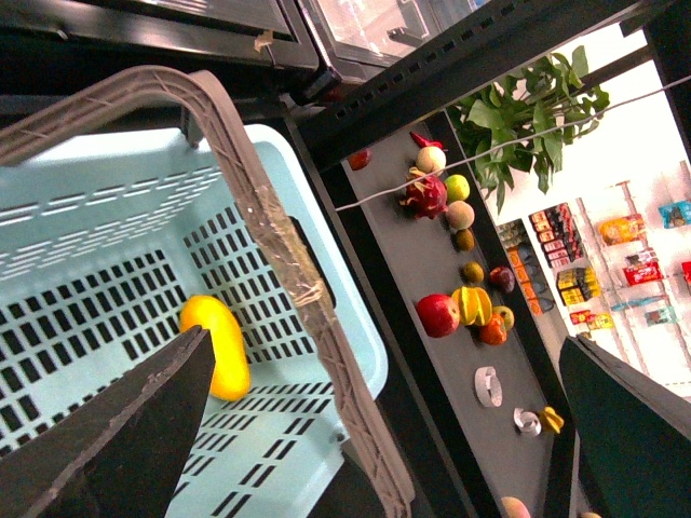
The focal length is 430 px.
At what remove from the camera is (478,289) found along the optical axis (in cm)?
117.9

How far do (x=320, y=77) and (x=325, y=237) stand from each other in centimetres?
33.3

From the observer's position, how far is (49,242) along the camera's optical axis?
342 millimetres

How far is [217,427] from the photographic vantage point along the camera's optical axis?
0.441m

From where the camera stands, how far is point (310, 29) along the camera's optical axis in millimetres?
634

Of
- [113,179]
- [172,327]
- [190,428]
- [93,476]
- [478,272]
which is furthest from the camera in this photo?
[478,272]

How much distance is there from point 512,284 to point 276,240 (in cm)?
131.4

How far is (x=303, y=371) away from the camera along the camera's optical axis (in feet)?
1.611

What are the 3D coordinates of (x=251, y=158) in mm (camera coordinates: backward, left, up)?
(-212, 46, 52)

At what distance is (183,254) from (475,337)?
0.919m

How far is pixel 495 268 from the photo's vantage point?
4.715 ft

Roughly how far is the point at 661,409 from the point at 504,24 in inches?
21.74

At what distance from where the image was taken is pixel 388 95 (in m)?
0.613

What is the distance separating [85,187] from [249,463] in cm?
25.0

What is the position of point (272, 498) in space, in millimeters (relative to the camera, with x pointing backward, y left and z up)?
(-314, 53, -171)

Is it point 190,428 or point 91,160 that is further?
point 91,160

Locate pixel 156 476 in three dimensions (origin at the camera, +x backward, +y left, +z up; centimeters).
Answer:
(-7.9, 3.5, -3.9)

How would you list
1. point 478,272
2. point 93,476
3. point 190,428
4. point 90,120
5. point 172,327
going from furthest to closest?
point 478,272 → point 172,327 → point 90,120 → point 190,428 → point 93,476

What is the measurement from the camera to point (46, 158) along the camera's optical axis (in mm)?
235

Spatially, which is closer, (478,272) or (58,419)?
(58,419)

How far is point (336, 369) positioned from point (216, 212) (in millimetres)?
317

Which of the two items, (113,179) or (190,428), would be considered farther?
(113,179)

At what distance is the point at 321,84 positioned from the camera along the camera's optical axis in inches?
26.43
